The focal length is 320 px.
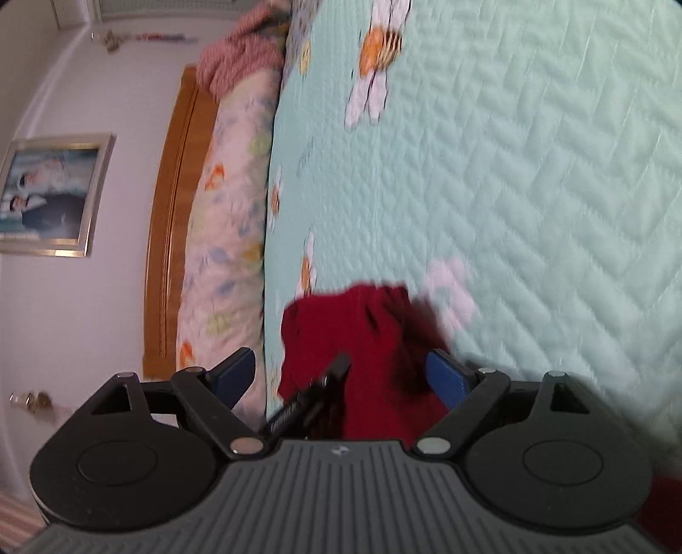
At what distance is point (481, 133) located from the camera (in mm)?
136

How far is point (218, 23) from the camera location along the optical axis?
1665mm

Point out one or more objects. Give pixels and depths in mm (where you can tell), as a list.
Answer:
- pink cloth (239, 64): 941 mm
- bedspread (533, 192): 110 mm
- wooden headboard (166, 222): 1336 mm
- red garment (362, 341)
- floral pillow (226, 213): 865 mm

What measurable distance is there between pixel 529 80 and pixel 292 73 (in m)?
0.77

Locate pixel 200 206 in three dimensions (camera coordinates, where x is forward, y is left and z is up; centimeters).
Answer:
(91.8, 45.9, 23.8)

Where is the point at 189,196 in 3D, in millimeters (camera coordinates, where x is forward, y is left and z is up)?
(1371, 750, 413)

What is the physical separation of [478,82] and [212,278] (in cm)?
84.8

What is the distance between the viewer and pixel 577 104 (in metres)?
0.08

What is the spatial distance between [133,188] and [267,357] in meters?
1.32

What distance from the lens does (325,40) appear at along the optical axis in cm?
41.7

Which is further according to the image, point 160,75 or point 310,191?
point 160,75

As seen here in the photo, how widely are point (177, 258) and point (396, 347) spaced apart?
1445 mm

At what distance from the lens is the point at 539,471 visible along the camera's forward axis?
0.04 meters

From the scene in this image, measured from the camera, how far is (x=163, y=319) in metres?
1.29

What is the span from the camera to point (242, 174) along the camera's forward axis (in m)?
0.88

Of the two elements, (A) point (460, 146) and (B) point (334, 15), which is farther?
(B) point (334, 15)

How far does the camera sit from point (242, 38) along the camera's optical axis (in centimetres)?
93.7

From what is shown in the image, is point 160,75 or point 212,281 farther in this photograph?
point 160,75
